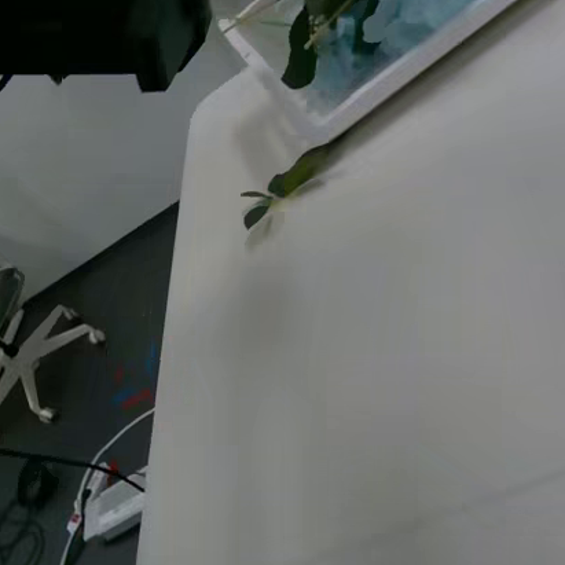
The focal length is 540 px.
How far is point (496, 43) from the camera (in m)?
0.542
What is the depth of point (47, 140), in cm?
233.6
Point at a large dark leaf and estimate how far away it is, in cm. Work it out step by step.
Location: (303, 65)
Opposite edges: (290, 46), (315, 50)
Span in the image = √((315 - 290)² + (50 - 46)²) = 25 px
True span ≈ 2.9 cm
Distance from the camera = focal length × true span / span in the image = 540 × 2.9 / 25 = 62.6 cm
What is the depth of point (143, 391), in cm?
192.3
